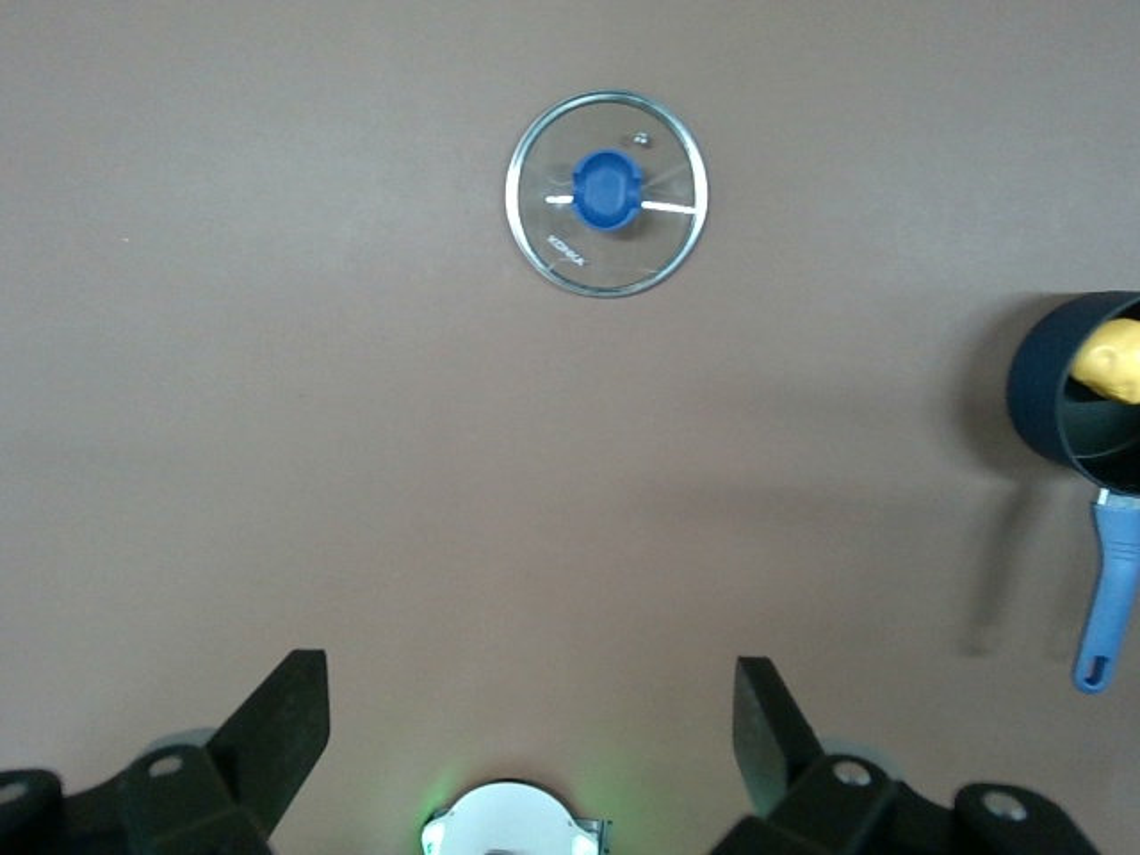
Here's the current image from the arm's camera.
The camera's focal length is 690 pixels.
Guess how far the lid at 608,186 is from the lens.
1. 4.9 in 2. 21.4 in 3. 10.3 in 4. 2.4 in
2
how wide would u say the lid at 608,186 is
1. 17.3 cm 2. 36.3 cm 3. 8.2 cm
1
